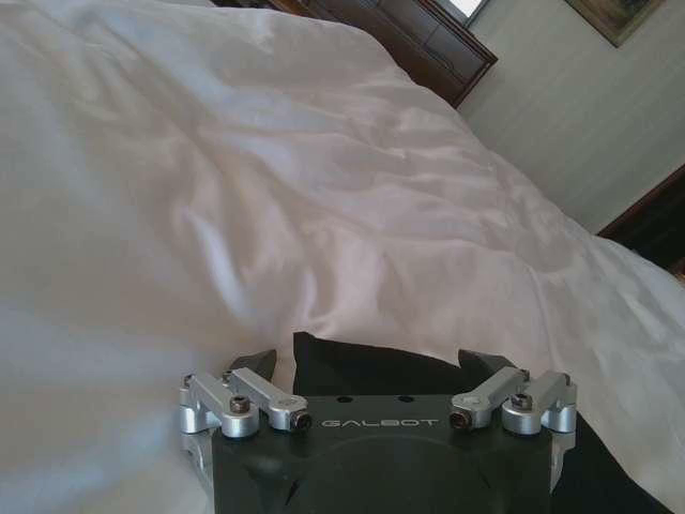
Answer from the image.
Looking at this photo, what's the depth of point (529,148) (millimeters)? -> Around 3135 millimeters.
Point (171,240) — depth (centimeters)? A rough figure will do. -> 19 centimeters or so.
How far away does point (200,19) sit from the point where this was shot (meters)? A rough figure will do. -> Point (200,19) sits about 0.38 meters away.
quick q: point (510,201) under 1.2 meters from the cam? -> Yes
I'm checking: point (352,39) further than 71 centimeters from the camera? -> Yes
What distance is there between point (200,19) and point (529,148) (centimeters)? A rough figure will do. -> Just about 320 centimeters.
